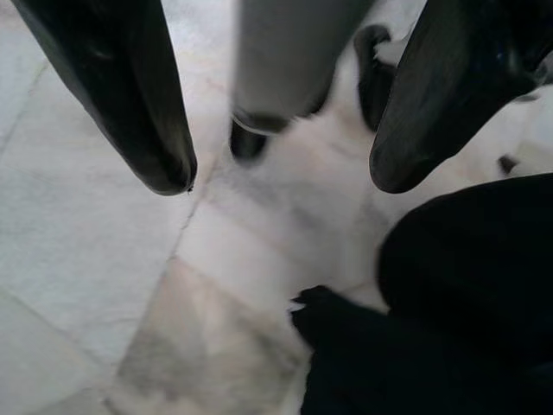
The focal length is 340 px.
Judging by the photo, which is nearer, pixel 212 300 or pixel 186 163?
pixel 186 163

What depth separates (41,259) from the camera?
554 millimetres

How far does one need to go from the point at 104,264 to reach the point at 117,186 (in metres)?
0.131

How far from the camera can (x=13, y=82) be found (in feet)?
1.764

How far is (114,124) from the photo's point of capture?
0.065 meters

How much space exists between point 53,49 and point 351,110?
59.9 cm

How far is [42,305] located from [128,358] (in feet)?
0.528

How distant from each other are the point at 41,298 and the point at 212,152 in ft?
1.191

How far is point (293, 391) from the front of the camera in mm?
626

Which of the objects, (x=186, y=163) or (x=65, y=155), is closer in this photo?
(x=186, y=163)

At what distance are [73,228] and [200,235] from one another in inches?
8.02

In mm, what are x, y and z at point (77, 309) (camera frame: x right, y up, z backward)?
(-325, -156, -564)

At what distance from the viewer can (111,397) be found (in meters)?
0.579

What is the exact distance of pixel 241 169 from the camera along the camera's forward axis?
59.4 cm

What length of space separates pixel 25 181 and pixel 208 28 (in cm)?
38.3

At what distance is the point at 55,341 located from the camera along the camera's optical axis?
56.2 centimetres

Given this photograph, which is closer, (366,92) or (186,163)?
(186,163)

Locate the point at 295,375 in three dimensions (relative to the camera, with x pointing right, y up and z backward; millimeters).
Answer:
(34, -292, -624)

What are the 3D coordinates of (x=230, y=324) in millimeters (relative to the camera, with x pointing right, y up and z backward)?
(-79, -193, -602)

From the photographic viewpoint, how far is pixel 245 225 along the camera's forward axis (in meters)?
0.598

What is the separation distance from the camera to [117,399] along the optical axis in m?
0.581
